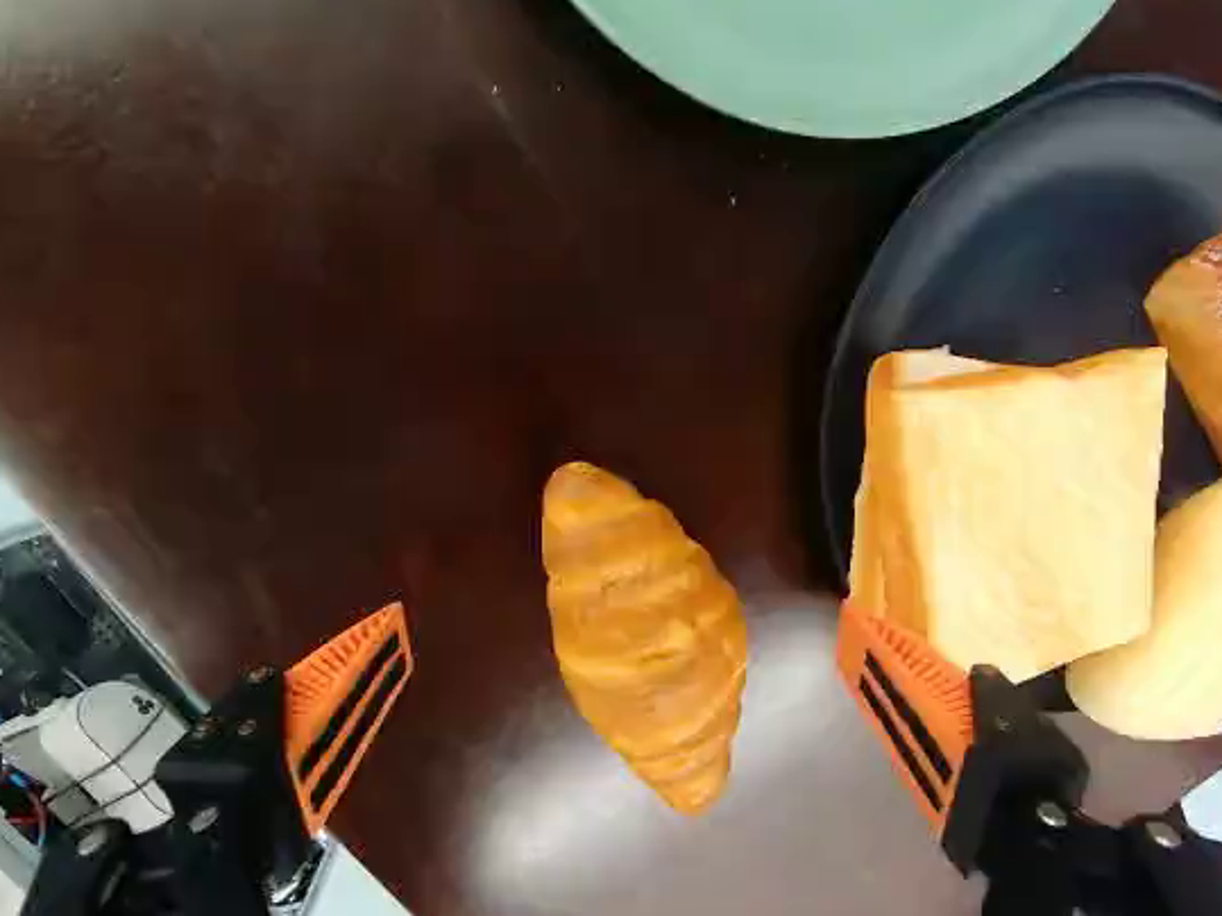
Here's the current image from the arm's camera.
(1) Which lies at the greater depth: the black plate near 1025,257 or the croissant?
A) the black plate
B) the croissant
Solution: A
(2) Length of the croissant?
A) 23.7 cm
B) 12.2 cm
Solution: B
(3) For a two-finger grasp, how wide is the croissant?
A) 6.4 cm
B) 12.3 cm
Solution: A
